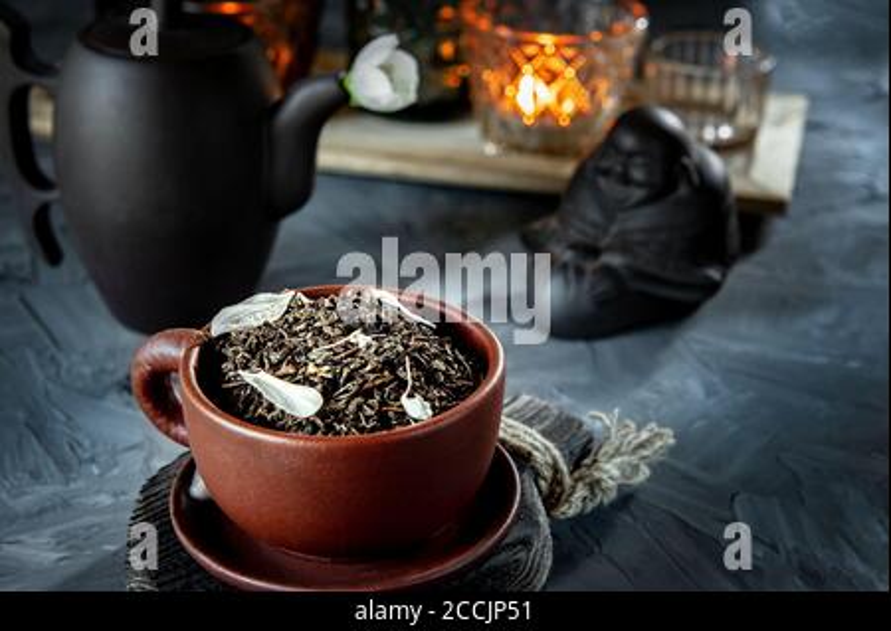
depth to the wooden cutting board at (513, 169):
0.925 m.
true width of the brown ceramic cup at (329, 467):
0.095 m.
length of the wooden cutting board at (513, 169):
0.361 m.
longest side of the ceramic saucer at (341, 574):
0.091 m.
